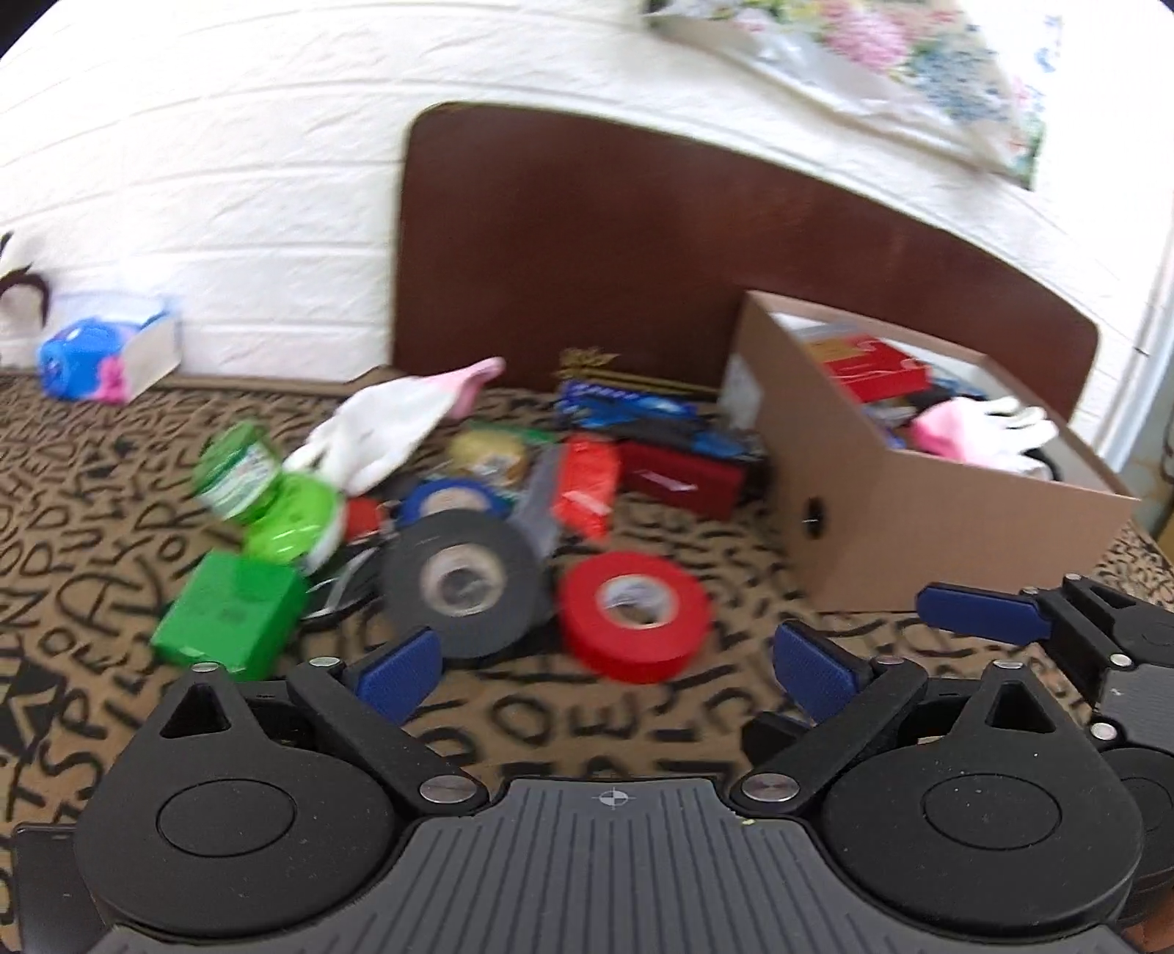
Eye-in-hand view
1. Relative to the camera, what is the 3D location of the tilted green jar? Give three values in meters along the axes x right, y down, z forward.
(-0.170, -0.014, 0.206)
